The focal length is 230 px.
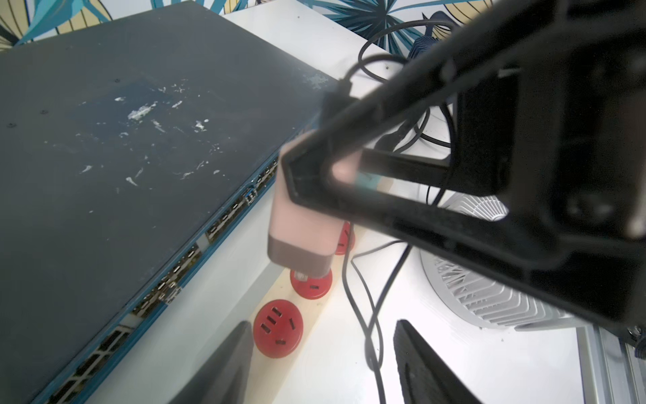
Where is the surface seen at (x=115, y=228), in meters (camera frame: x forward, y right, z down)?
(0.168, -0.154, 0.019)

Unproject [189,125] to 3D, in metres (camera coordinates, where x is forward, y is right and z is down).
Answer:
(0.235, -0.138, -0.074)

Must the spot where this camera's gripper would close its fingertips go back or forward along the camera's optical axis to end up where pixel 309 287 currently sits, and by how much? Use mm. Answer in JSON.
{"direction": "forward", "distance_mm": 94}

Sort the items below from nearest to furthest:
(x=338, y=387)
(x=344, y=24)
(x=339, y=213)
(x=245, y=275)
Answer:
(x=339, y=213) → (x=338, y=387) → (x=245, y=275) → (x=344, y=24)

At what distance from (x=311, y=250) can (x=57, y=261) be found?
18.7 cm

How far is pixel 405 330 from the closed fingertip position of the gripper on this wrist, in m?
0.033

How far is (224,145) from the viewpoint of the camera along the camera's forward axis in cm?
23.1

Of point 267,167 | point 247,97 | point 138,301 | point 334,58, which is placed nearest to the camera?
point 138,301

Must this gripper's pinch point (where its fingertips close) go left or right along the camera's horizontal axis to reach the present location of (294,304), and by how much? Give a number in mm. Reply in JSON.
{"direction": "left", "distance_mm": 22}

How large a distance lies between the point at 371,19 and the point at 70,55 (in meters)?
0.571

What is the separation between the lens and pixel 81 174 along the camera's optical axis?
0.184 metres

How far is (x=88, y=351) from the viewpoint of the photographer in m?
0.133

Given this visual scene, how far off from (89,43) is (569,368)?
0.625 meters

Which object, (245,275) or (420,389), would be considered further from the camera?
(245,275)

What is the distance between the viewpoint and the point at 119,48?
0.891 feet

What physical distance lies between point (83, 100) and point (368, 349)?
1.153ft

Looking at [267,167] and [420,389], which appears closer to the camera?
[420,389]

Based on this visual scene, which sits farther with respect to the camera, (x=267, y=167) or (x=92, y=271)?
(x=267, y=167)

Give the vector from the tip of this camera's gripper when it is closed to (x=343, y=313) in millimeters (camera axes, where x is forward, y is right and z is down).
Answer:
(118, 20, 49)

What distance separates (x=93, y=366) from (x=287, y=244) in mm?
170

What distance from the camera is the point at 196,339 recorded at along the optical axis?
0.179m

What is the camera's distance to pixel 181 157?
21.3 cm

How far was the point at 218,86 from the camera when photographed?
0.903 feet

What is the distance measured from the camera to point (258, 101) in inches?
10.93

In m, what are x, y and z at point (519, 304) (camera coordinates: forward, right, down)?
(0.190, 0.166, 0.081)

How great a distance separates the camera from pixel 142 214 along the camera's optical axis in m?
0.178

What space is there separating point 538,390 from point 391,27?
2.112 feet
